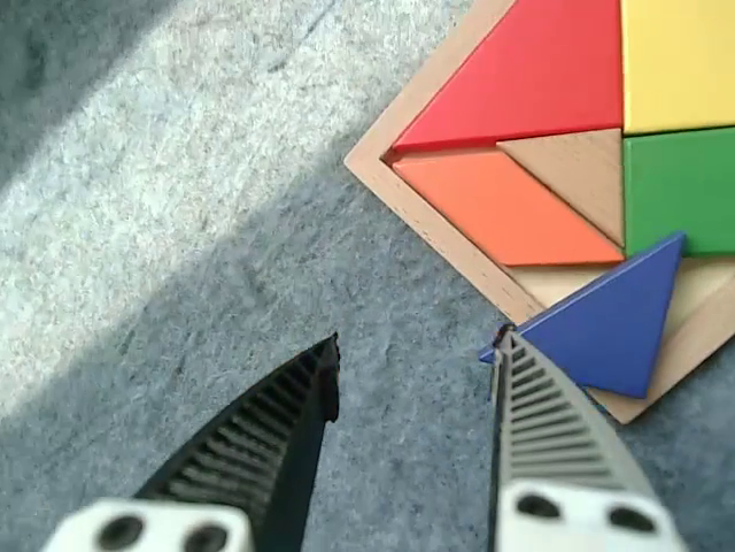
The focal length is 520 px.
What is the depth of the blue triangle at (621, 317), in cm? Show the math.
Actual size ≈ 2.9 cm
Endpoints: (598, 278), (653, 369)
Size in the image = √((653 − 598)² + (369 − 278)²) = 106 px
Distance = focal length × actual size ÷ size in the image = 520 × 2.9 ÷ 106 = 14.2 cm
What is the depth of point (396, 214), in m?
0.17
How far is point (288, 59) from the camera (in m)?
0.19
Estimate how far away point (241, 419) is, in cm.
9.8
